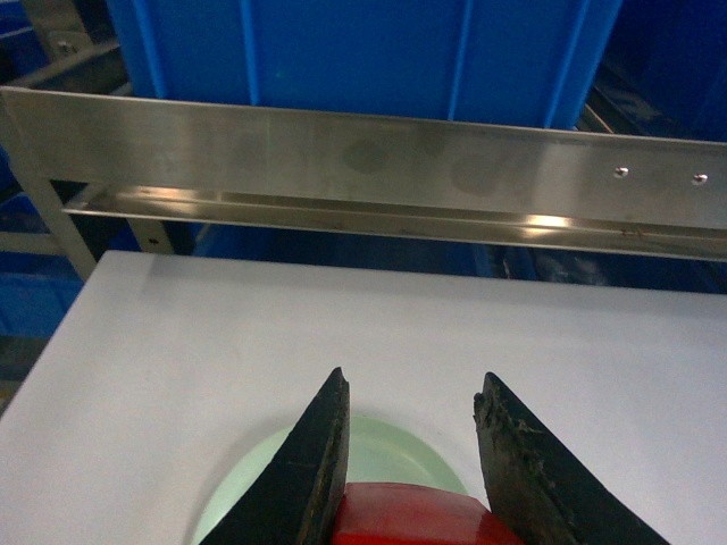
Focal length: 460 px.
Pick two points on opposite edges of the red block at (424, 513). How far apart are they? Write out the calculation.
Actual size: about 2.8 cm
Endpoints: (337, 513), (490, 513)
Apparent size = 490 - 337 = 153 px
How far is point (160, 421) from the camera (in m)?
0.343
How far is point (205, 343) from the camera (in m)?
0.391
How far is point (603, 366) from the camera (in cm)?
40.2
